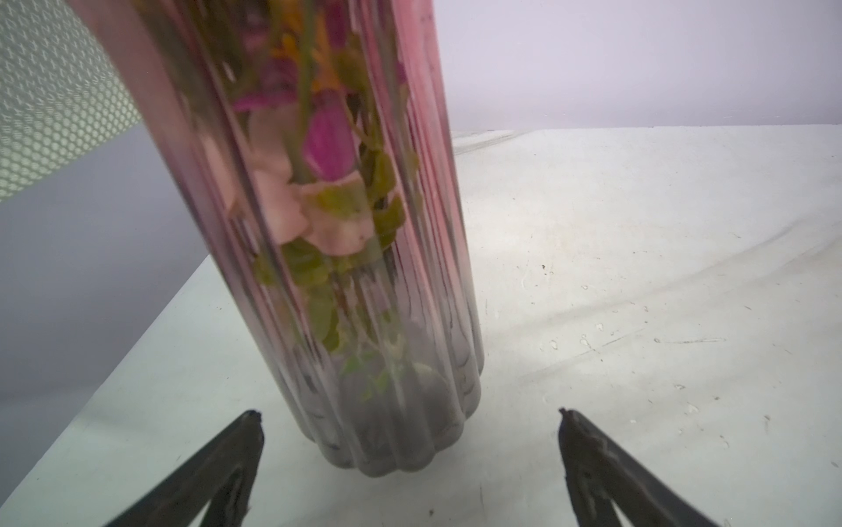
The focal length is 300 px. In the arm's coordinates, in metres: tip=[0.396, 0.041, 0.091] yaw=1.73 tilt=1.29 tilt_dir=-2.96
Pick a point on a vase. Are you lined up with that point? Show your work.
Vase: pixel (352, 291)
Where the gripper would land, going straight down: (429, 487)
Error right in the image ~ -0.011 m
Error up in the image ~ 0.014 m
Image right, in the arm's axes = (cos(yaw), sin(yaw)) = (cos(1.73), sin(1.73)) = (-0.159, 0.987)
Image up, in the arm's axes = (-sin(yaw), cos(yaw)) = (-0.987, -0.159)
Move = error right * image right + error up * image up = -0.011 * (-0.159, 0.987) + 0.014 * (-0.987, -0.159) = (-0.012, -0.013) m
Goal = tip + move = (0.396, 0.041) + (-0.012, -0.013) = (0.384, 0.028) m
Length of the move = sqrt((-0.012)**2 + (-0.013)**2) = 0.018 m
Lined up (within 0.02 m)? 0.018 < 0.02, so yes
